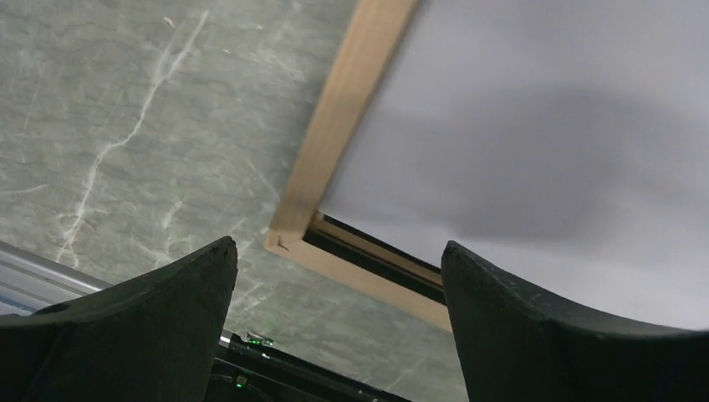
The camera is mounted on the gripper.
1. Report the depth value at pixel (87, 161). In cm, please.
18.9 cm.
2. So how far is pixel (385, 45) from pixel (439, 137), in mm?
Just about 47 mm.
